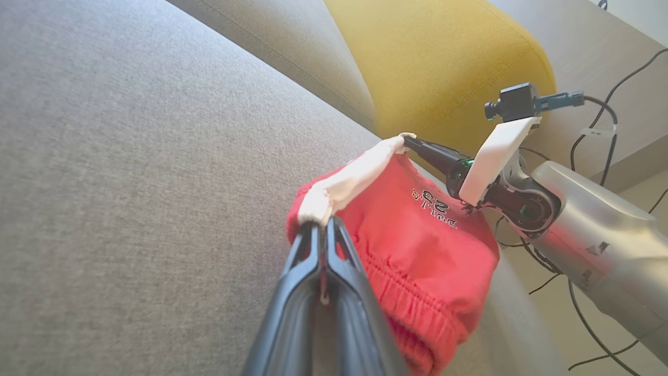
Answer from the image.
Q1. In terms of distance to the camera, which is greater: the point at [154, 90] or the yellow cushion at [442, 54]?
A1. yellow cushion at [442, 54]

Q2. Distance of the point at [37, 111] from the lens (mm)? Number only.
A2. 99

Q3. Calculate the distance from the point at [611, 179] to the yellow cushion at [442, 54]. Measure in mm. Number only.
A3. 514

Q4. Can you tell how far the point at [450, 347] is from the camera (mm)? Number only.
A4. 134

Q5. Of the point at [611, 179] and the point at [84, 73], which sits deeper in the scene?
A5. point at [611, 179]

